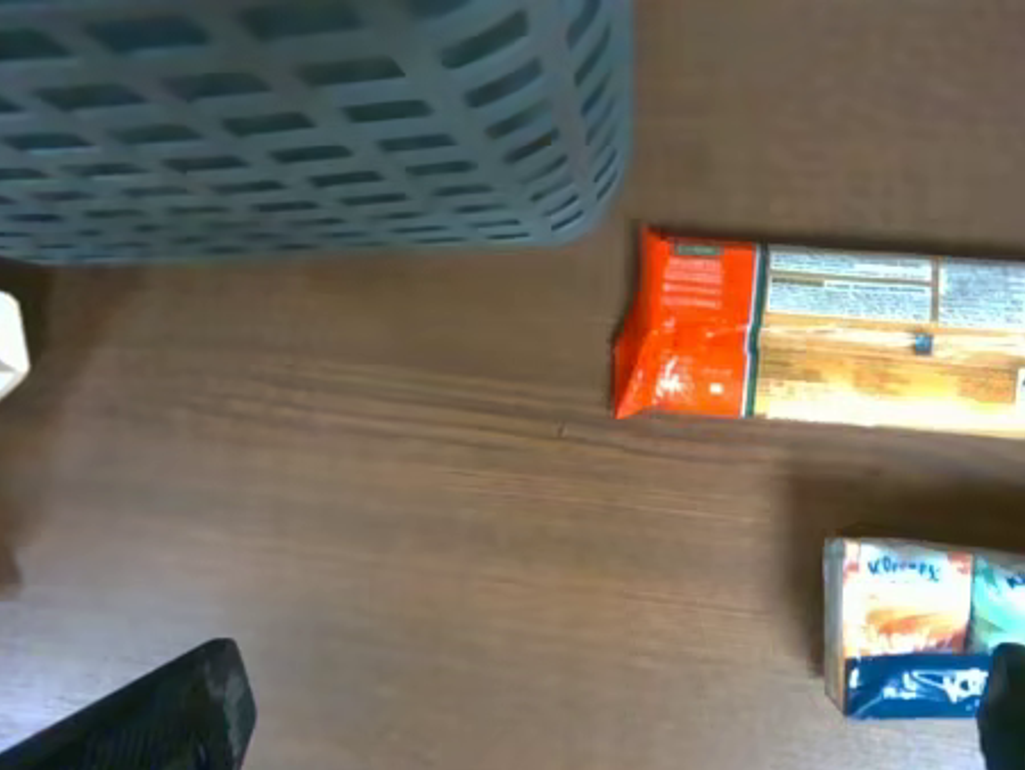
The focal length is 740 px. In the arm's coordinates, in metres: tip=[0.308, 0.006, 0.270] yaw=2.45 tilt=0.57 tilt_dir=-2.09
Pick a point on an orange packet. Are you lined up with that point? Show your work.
Orange packet: pixel (944, 342)
Going straight down, the gripper lands at: (678, 553)
Offset right in the picture ~ 0.124 m
Offset up in the picture ~ 0.098 m
Picture right, in the arm's axes = (cos(yaw), sin(yaw)) = (cos(2.45), sin(2.45)) = (-0.770, 0.638)
Picture up, in the arm's axes = (-sin(yaw), cos(yaw)) = (-0.638, -0.770)
Move = offset right * picture right + offset up * picture up = 0.124 * (-0.770, 0.638) + 0.098 * (-0.638, -0.770) = (-0.158, 0.004) m
Goal = tip + move = (0.308, 0.006) + (-0.158, 0.004) = (0.150, 0.010) m
Distance to move = sqrt((-0.158)**2 + 0.004**2) = 0.158 m
Lined up (within 0.02 m)? 0.158 >= 0.02, so no
